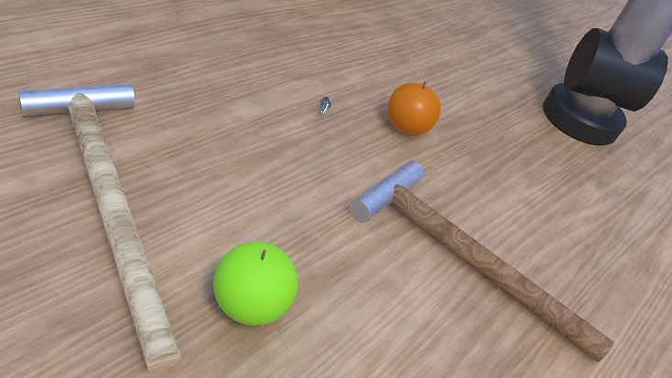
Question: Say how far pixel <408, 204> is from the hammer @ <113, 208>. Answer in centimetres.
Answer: 29.4

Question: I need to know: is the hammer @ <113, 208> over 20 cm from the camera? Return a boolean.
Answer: True

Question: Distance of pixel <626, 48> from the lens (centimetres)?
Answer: 76.2

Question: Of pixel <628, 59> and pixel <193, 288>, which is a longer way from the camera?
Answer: pixel <628, 59>

